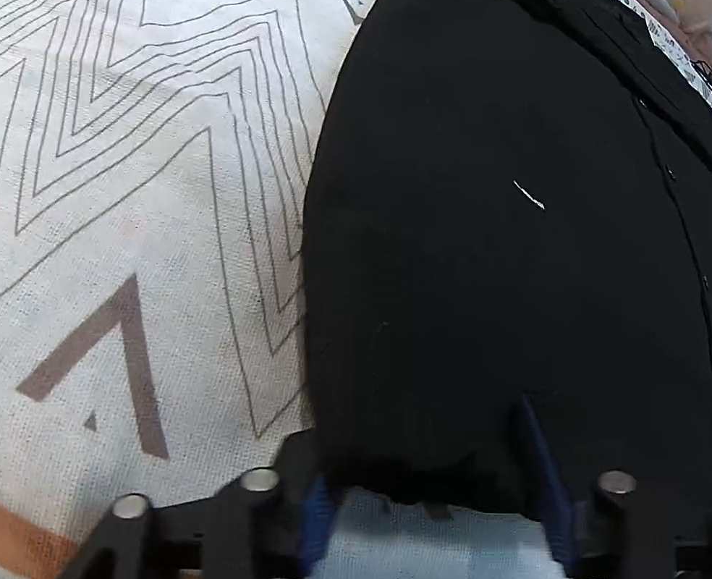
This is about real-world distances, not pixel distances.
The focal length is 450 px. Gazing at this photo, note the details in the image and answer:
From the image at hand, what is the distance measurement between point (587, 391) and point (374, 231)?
0.278ft

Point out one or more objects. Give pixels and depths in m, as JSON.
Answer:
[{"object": "black shirt", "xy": [509, 227], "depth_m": 0.144}, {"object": "white bedspread", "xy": [74, 155], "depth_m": 0.103}]

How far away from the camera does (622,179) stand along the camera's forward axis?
8.48 inches

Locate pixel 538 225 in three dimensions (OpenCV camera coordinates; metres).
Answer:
(0.067, -0.024, 0.153)

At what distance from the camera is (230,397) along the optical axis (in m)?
0.10

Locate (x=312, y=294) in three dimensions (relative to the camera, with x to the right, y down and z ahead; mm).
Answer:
(-10, 1, 104)

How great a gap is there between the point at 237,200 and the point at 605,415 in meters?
0.13

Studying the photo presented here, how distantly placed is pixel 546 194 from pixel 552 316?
0.196ft

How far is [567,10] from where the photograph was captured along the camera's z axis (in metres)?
0.30

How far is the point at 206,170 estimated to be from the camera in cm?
12.0

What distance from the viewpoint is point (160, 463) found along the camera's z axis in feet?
0.28

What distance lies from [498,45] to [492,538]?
0.785ft

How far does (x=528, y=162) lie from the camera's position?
17.0 cm

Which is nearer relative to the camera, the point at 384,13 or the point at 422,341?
the point at 422,341

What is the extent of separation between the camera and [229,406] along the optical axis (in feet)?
0.33

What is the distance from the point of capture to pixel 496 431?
10.1cm

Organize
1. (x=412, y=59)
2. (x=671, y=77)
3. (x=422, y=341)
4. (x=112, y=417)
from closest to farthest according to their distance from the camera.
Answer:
(x=112, y=417) < (x=422, y=341) < (x=412, y=59) < (x=671, y=77)

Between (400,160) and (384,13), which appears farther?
(384,13)
